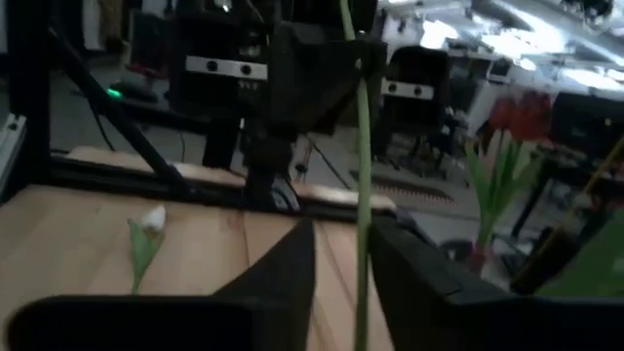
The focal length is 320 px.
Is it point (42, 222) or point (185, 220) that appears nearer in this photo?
point (42, 222)

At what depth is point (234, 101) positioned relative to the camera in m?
0.20

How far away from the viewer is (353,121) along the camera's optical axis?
0.612 feet

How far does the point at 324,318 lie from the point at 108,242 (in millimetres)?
301

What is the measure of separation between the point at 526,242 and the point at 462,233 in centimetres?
55.1

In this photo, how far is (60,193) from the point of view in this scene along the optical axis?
0.48m

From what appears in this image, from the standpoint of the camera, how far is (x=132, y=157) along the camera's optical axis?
0.64 metres

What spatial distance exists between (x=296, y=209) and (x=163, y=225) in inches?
9.72

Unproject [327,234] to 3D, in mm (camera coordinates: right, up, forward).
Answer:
(23, -110, 611)

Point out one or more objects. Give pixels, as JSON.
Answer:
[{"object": "stem", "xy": [363, 175]}]

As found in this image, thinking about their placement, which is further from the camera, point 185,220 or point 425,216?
point 425,216

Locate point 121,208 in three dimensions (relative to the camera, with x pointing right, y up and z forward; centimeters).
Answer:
(-30.5, -4.9, 49.6)

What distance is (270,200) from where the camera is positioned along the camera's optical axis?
61.9cm

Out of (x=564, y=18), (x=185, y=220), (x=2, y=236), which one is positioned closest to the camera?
(x=2, y=236)

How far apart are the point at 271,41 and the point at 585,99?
302.5 cm

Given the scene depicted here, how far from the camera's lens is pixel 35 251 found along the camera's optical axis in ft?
1.21

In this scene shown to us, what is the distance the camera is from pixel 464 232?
3059 mm

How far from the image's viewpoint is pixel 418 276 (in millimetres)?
68
